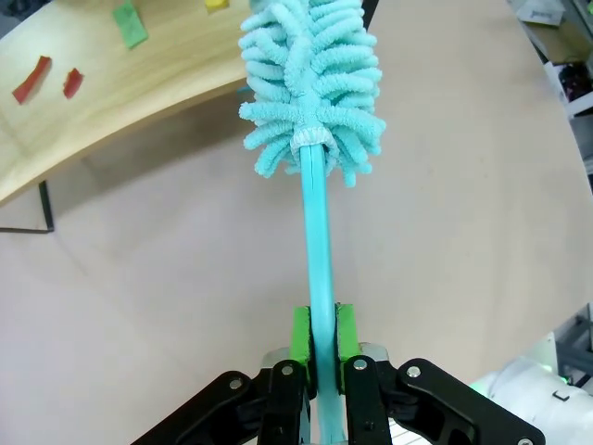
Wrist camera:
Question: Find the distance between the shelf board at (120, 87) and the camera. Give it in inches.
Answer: 8.8in

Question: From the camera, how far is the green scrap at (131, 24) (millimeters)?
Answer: 226mm

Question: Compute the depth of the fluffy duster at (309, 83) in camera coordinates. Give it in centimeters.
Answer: 12.8cm

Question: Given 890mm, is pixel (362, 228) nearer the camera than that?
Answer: yes

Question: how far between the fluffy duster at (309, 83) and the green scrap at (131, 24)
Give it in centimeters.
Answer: 21.3cm

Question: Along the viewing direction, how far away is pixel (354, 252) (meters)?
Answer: 0.391m

